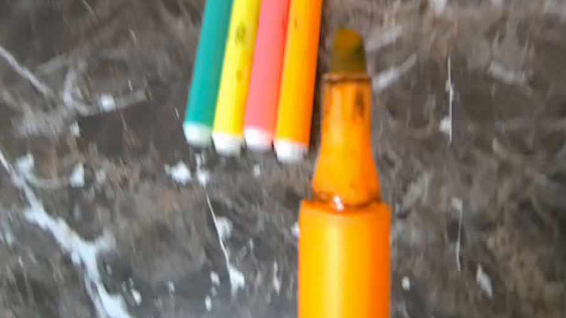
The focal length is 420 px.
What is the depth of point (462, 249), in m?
0.168
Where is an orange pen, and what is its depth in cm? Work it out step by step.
Pixel: (346, 214)
Edges: (299, 275), (390, 277)
Apparent size = √((390 - 299)² + (277 - 275)²) = 91 px
Physical size ≈ 1.5 cm
Distance from the camera = focal length × physical size / apparent size = 420 × 1.5 / 91 = 6.9 cm
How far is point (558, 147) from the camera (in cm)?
16.8
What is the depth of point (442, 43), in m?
0.190
